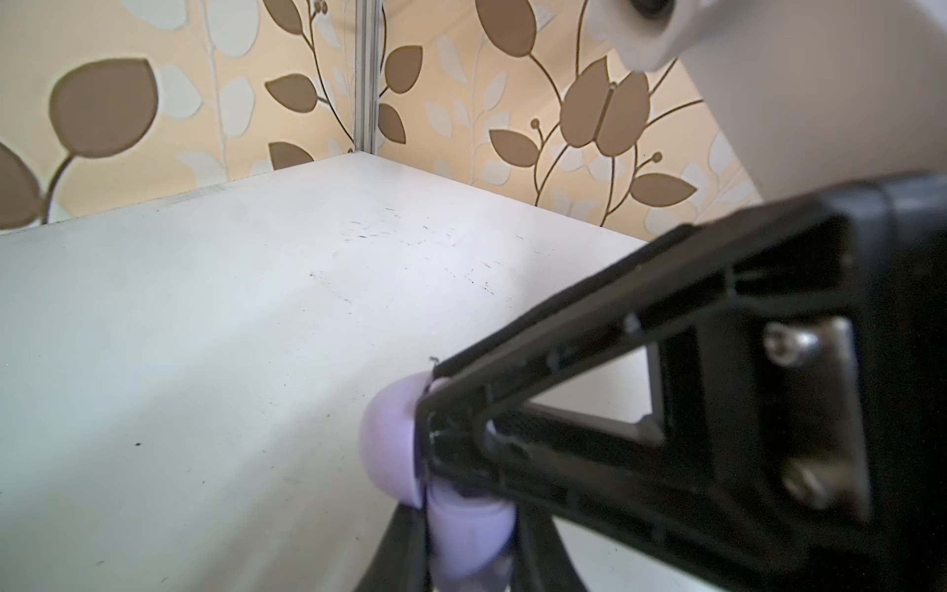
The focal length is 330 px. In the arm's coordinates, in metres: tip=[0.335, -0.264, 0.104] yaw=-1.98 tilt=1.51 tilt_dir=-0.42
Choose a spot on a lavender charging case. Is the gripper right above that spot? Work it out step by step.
Lavender charging case: at (461, 533)
Where the gripper would land: (470, 486)
Offset right in the image ~ -0.004 m
Offset up in the image ~ -0.020 m
Image right, in the arm's axes = (cos(yaw), sin(yaw)) = (cos(-1.98), sin(-1.98)) = (-0.398, -0.917)
Image up, in the arm's axes = (-sin(yaw), cos(yaw)) = (0.917, -0.398)
Move = offset right * image right + offset up * image up = -0.004 * (-0.398, -0.917) + (-0.020) * (0.917, -0.398) = (-0.017, 0.012) m
New position = tip + move = (0.335, -0.264) + (-0.017, 0.012) = (0.318, -0.252) m
Length of the move = sqrt((-0.017)**2 + 0.012**2) = 0.021 m
Lined up (within 0.02 m)? 0.021 >= 0.02, so no
